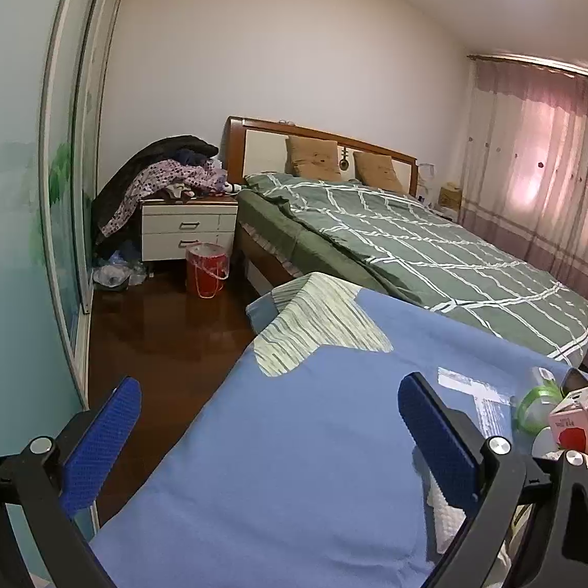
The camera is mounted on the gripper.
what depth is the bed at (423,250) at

1.41 meters

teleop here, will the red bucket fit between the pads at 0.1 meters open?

no

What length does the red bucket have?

0.33 meters

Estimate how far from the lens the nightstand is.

1.80 meters

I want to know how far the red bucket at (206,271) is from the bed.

1.15 meters

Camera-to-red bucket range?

1.74 meters

